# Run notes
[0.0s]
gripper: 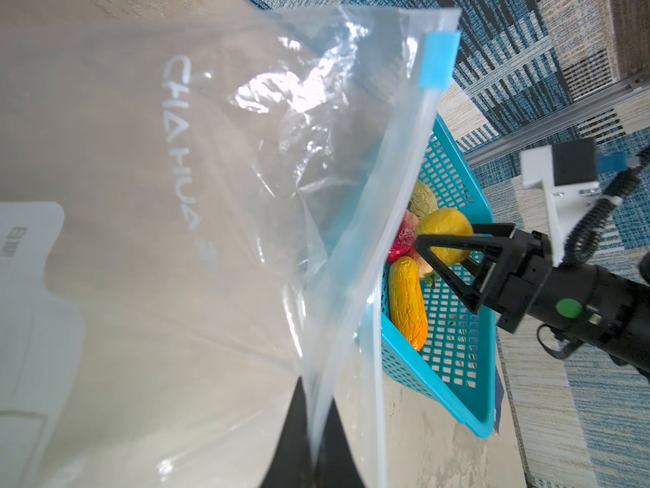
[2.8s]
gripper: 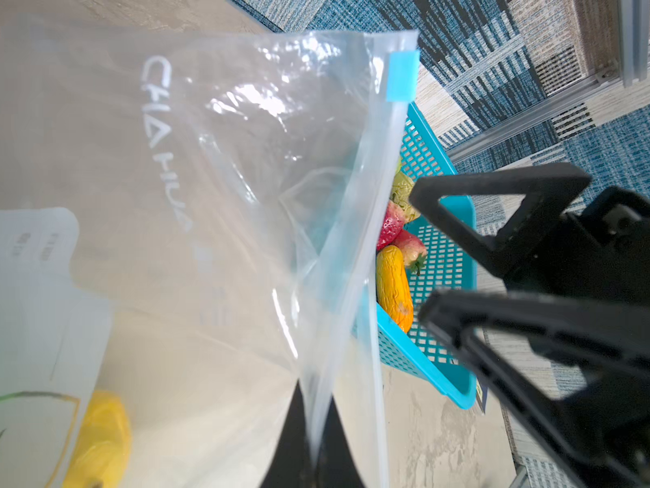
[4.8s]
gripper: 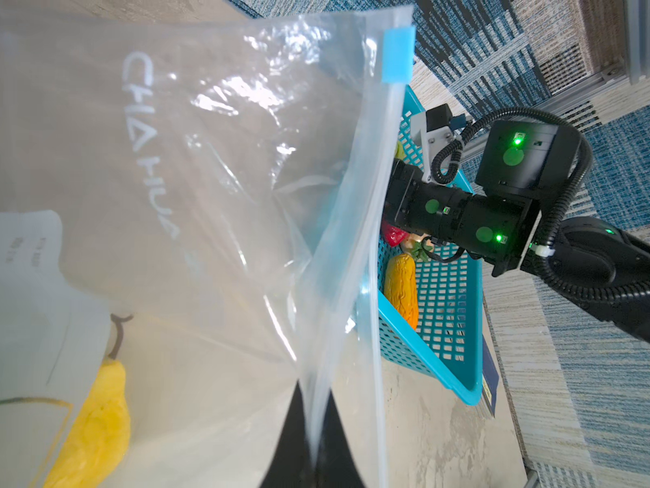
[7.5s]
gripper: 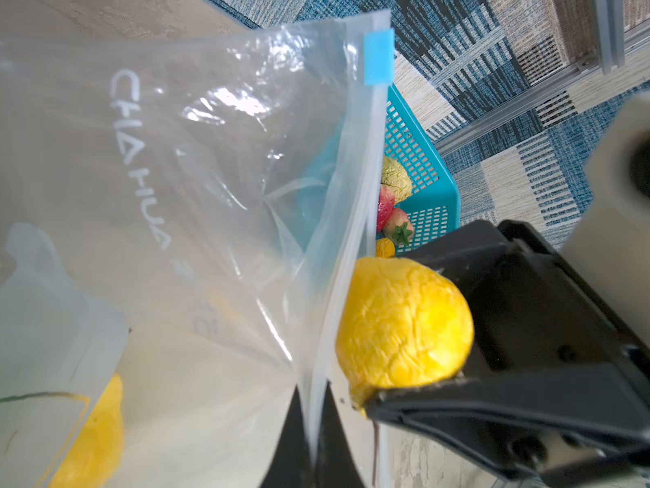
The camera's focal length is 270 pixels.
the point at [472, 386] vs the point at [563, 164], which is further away The point at [563, 164]
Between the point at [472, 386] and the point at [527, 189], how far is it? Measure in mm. 761mm
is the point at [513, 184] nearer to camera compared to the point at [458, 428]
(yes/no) No
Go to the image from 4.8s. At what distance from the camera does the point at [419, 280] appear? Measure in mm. 451mm
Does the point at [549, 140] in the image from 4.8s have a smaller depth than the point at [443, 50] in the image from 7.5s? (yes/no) Yes
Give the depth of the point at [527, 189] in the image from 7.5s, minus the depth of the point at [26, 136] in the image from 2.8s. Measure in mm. 498mm
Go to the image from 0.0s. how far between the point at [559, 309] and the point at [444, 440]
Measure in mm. 292mm
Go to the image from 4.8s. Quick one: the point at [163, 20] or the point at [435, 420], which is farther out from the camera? The point at [435, 420]
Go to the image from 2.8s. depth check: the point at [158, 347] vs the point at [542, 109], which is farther The point at [542, 109]
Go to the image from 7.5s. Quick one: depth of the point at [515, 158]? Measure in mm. 708mm
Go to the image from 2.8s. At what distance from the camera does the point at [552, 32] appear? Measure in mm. 510mm
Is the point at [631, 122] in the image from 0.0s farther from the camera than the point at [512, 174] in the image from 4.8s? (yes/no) Yes
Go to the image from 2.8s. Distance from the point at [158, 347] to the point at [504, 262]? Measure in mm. 250mm
